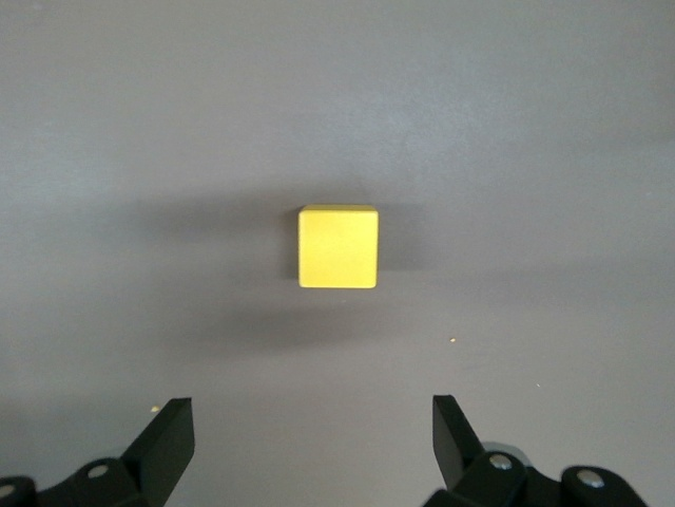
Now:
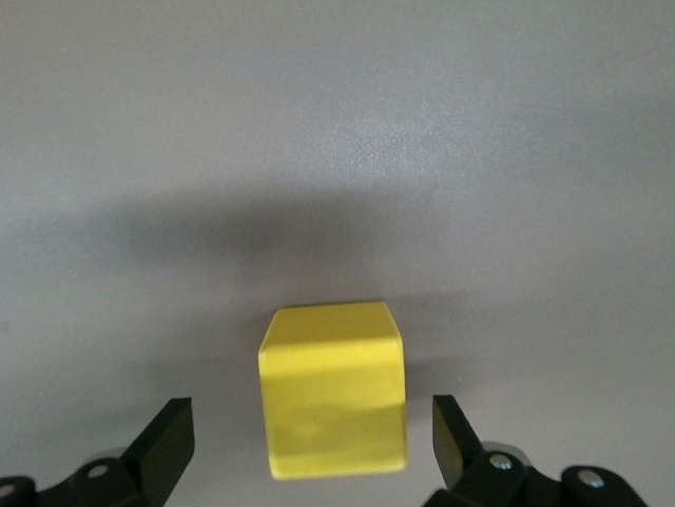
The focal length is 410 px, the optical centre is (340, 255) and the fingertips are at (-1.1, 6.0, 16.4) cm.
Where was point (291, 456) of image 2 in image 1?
[312, 273]
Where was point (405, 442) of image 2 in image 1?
[375, 271]
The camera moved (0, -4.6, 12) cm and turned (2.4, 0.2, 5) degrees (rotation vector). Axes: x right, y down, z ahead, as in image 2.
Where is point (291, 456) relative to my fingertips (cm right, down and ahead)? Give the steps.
Same point in image 1: (312, 273)
Lens distortion: small
Corrected for the turn = (312, 273) rotated by (-2.4, -0.2, -5) degrees = (313, 293)
Parallax in y = 293 − 456 = -163 px
Pixels from centre = 293 − 255 = 38 px
Depth = (focal length × move down − pixels from centre × move ahead) ÷ parallax = (410 × (-4.6) − 38 × 12) ÷ (-163) = (-1886 − 456) ÷ (-163) = -2342 ÷ (-163) = 14.4 cm
Right of the camera = (x − centre x) × depth ÷ focal length = (291 − 340) × 14.4 ÷ 410 = -1.7 cm
Down from the camera = (y − centre y) × depth ÷ focal length = (456 − 255) × 14.4 ÷ 410 = 7.1 cm
From the fingertips = (right, down, depth) − fingertips = (-1.7, 7.1, 14.4) − (-1.1, 6.0, 16.4) = (-0.6, 1.1, -2.0) cm
Between the fingers? yes
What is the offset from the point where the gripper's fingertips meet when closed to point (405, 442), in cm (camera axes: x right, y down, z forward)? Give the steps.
Same point in image 1: (375, 271)
Lens distortion: small
Corrected for the turn = (375, 271) rotated by (-2.4, -0.2, -5) degrees = (376, 285)
Parallax in y = 285 − 442 = -157 px
Pixels from centre = 285 − 255 = 30 px
Depth = (focal length × move down − pixels from centre × move ahead) ÷ parallax = (410 × (-4.6) − 30 × 12) ÷ (-157) = (-1886 − 360) ÷ (-157) = -2246 ÷ (-157) = 14.3 cm
Right of the camera = (x − centre x) × depth ÷ focal length = (405 − 340) × 14.3 ÷ 410 = 2.3 cm
Down from the camera = (y − centre y) × depth ÷ focal length = (442 − 255) × 14.3 ÷ 410 = 6.5 cm
From the fingertips = (right, down, depth) − fingertips = (2.3, 6.5, 14.3) − (-1.1, 6.0, 16.4) = (3.4, 0.5, -2.1) cm
Between the fingers? maybe
